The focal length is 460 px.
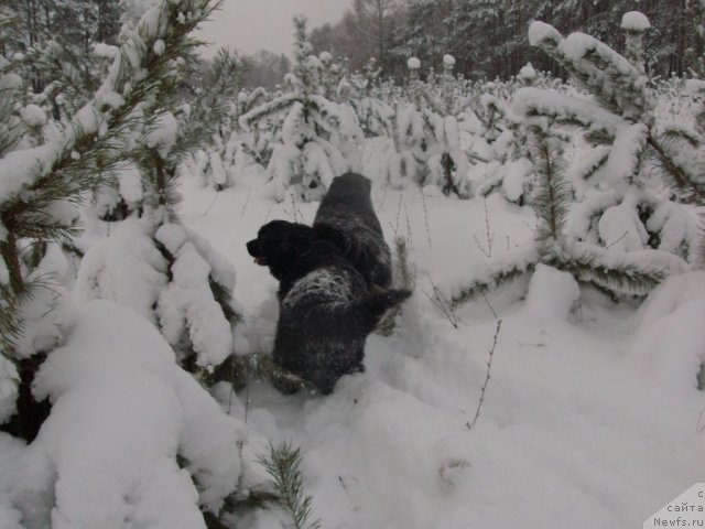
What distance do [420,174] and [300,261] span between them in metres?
4.83

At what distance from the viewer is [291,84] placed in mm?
7258

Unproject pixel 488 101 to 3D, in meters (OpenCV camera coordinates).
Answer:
(1.54, -1.84, 5.19)

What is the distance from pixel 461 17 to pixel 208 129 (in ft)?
112

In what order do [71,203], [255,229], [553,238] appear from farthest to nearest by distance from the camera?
[255,229], [553,238], [71,203]

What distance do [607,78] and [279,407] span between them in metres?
2.73

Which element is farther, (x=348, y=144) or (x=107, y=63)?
(x=348, y=144)

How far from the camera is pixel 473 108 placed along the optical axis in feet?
48.9

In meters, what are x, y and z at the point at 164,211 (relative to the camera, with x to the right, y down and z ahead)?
(-1.07, -0.30, 2.62)

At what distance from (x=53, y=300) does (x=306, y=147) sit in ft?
20.1

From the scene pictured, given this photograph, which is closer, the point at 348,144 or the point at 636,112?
the point at 636,112

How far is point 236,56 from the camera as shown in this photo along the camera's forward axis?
2.35 m

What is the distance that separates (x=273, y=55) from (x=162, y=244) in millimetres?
67112

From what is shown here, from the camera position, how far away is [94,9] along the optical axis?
13.1 m

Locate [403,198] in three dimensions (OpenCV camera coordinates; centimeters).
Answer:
(77, -98, 686)

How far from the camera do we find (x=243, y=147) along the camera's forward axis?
35.3 ft

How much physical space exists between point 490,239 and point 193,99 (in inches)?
109

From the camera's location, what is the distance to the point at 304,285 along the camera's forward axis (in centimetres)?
272

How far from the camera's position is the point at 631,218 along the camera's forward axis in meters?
2.96

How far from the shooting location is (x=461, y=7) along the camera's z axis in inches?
1226

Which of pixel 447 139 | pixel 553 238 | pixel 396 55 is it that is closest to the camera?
pixel 553 238

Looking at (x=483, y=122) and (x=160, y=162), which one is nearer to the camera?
(x=160, y=162)

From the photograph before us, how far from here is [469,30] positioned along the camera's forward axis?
105 ft
